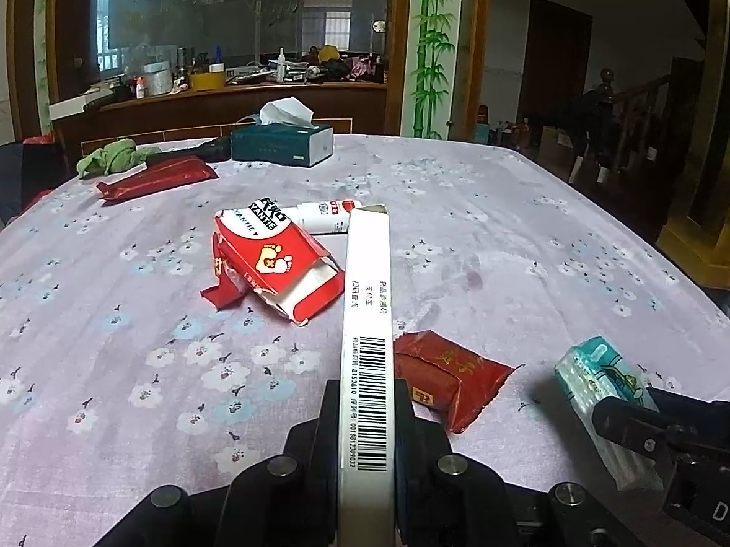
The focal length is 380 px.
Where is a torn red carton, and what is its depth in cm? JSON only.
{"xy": [271, 264], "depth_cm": 24.1}
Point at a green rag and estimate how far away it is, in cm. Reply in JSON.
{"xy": [113, 157], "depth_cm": 51.6}
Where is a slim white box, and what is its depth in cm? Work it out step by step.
Position in the image: (367, 345)
Endpoints: (339, 390), (394, 390)
Size in pixels = 394 - 339 = 55 px
Physical size ≈ 1.4 cm
Depth = focal length × physical size / size in pixels = 380 × 1.4 / 55 = 9.7 cm
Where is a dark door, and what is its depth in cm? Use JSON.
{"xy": [556, 60], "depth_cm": 377.0}
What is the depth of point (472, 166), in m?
0.609
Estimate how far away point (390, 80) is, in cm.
103.7
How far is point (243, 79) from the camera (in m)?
0.992
